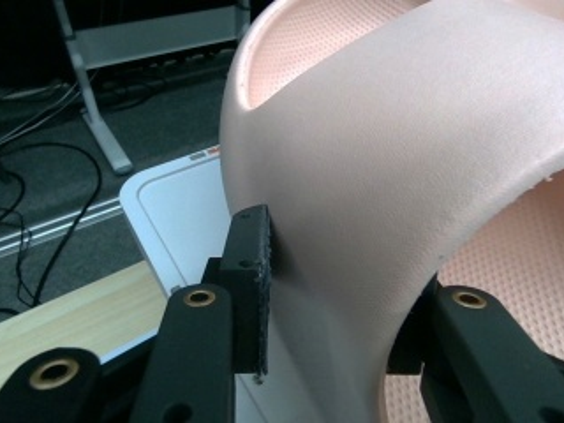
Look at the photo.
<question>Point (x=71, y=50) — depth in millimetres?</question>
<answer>1394 mm</answer>
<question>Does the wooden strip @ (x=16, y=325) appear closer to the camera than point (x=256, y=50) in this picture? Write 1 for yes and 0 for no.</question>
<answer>0</answer>
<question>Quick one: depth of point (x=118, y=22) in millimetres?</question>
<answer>1557 mm</answer>
